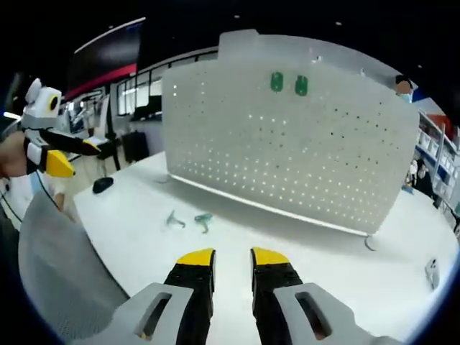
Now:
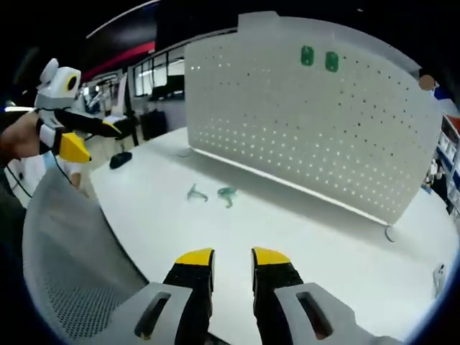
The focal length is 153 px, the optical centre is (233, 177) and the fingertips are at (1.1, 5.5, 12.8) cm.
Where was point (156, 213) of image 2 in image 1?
[138, 239]
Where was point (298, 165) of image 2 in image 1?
[271, 189]
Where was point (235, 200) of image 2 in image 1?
[211, 226]
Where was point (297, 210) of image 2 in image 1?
[273, 232]
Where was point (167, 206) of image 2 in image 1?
[148, 232]
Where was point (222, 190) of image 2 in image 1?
[198, 217]
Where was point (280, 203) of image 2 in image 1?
[255, 226]
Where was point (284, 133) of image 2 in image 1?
[257, 159]
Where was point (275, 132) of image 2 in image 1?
[248, 158]
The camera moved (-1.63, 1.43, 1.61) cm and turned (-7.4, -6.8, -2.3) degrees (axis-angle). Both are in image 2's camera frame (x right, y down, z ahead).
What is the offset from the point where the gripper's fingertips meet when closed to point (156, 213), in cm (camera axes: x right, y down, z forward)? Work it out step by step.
In image 1: (138, 239)
Lens distortion: too large to triangulate
Depth ~ 27.9 cm
Right of the camera ~ -15.8 cm
Down from the camera ~ 7.4 cm
Offset = (right, down, depth) - fingertips = (-15.8, 7.4, 27.9) - (1.1, 5.5, 12.8) = (-16.9, 1.9, 15.1) cm
Between the fingers? no
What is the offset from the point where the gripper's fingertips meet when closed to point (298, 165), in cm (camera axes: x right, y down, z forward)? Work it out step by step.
In image 1: (271, 189)
Lens distortion: small
Corrected for the turn = (271, 189) rotated by (7.4, 6.8, 2.3) degrees = (291, 171)
Disparity in x = 291 - 298 = -7 px, too small to triangulate
Depth ~ 33.4 cm
Right of the camera ~ 15.4 cm
Down from the camera ~ -2.8 cm
Offset = (right, down, depth) - fingertips = (15.4, -2.8, 33.4) - (1.1, 5.5, 12.8) = (14.3, -8.3, 20.6) cm
Between the fingers? no
